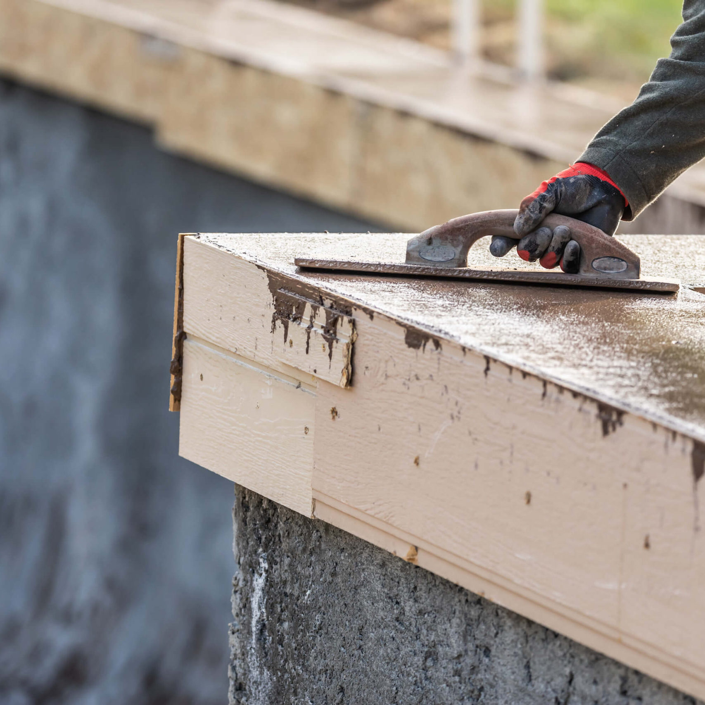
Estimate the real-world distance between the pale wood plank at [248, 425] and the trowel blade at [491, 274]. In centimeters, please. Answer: Roughly 29.9 centimeters in a straight line.
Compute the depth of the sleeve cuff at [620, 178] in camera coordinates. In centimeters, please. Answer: About 165.6 centimeters from the camera.
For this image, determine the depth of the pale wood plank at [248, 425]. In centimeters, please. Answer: Looks like 163.2 centimeters.
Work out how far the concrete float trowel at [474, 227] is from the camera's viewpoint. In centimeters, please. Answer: I'd estimate 165.7 centimeters.
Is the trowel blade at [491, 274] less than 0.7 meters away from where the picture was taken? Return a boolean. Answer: False
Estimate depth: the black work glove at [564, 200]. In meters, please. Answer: I'd say 1.651 meters.
